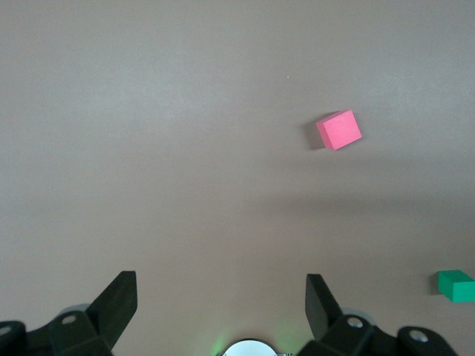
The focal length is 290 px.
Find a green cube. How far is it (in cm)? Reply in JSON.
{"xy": [456, 285], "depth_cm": 63.5}
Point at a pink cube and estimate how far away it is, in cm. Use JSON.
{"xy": [338, 129], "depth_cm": 55.6}
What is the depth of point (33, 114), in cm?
62.4
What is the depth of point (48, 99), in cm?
61.7
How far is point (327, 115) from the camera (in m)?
0.611
